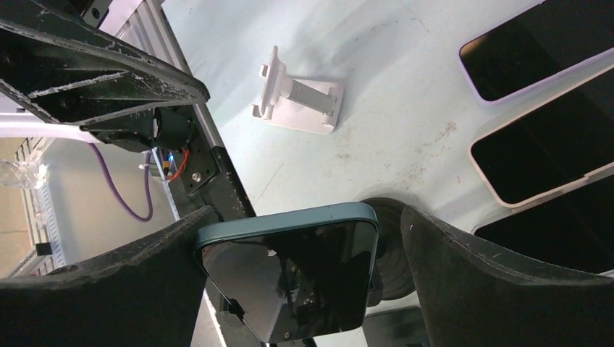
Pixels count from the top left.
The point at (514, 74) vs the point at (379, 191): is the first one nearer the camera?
Yes
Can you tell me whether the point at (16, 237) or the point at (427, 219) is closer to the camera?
The point at (427, 219) is the nearer one.
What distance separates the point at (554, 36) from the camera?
About 11.2 inches.
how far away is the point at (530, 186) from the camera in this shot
11.2 inches.
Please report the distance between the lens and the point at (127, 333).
Approximately 3.0 inches.
